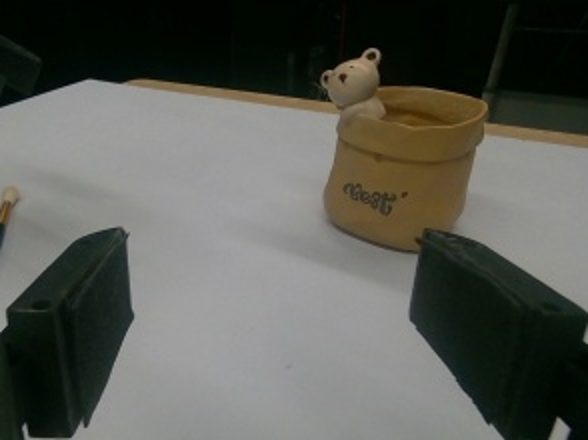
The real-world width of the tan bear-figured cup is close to seven centimetres.
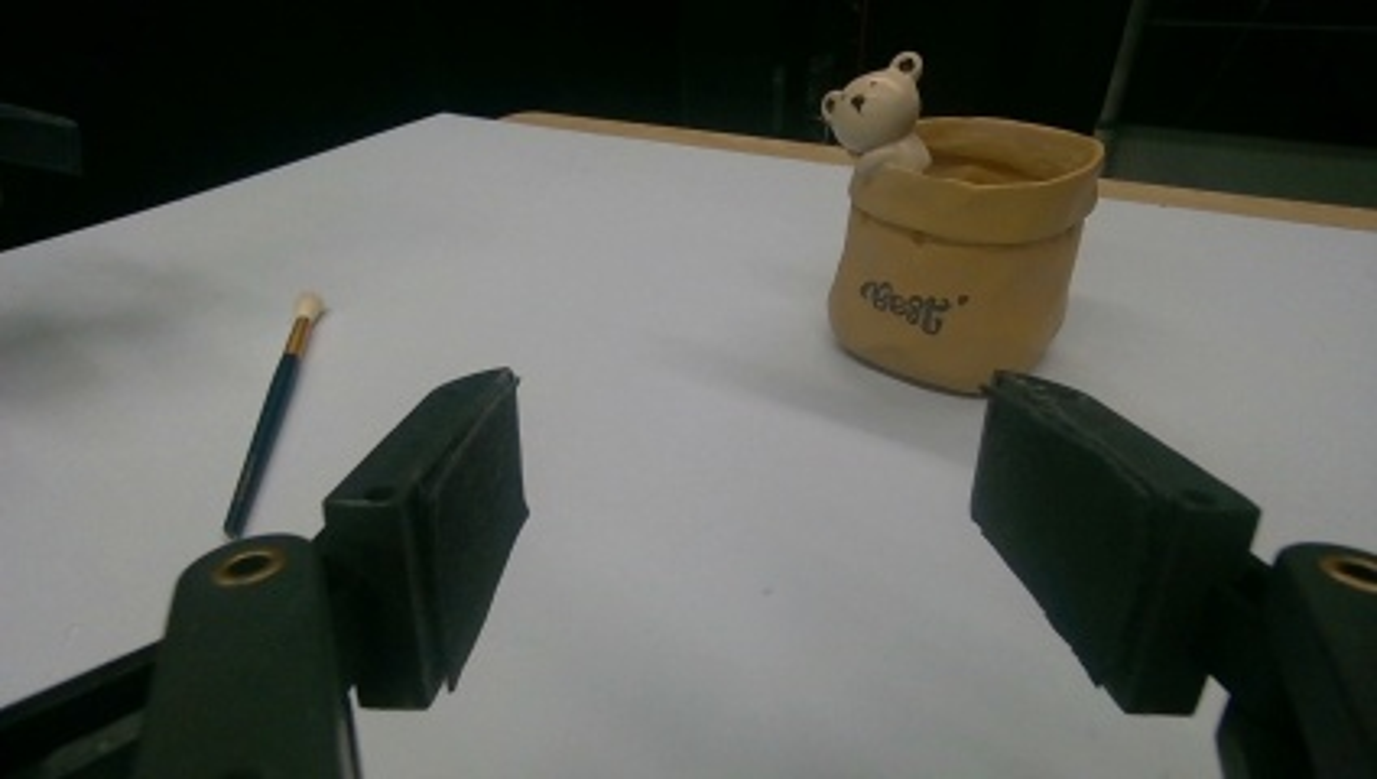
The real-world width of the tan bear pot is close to seven centimetres.
